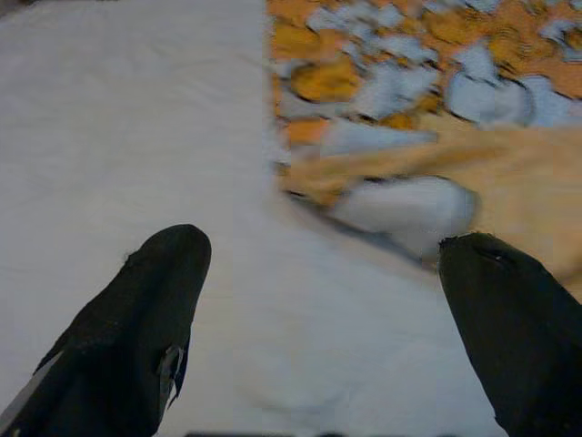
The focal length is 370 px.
Prompt: How much distance separates the camera from the surface at [411, 420] (inches)? Tell me briefly.
Response: The surface at [411, 420] lies at roughly 10.0 in from the camera.

Prompt: How much distance separates the camera from the surface at [431, 142] (inches)? Tell me briefly.
Response: The surface at [431, 142] lies at roughly 13.0 in from the camera.

Prompt: How much distance separates the camera from the surface at [366, 140] (inches)? Tell me briefly.
Response: The surface at [366, 140] lies at roughly 12.7 in from the camera.

Prompt: How much distance separates the camera from the surface at [221, 115] (inches)? Tell me briefly.
Response: The surface at [221, 115] lies at roughly 19.9 in from the camera.

Prompt: How much distance separates the camera from the surface at [328, 293] (inches)? Tell me briefly.
Response: The surface at [328, 293] lies at roughly 11.9 in from the camera.

Prompt: How much distance separates the camera from the surface at [415, 214] (inches)? Tell me briefly.
Response: The surface at [415, 214] lies at roughly 11.5 in from the camera.

Prompt: What distance separates the surface at [534, 60] from the camera (inches)? Tell me briefly.
Response: The camera sees the surface at [534, 60] at a depth of 21.7 in.

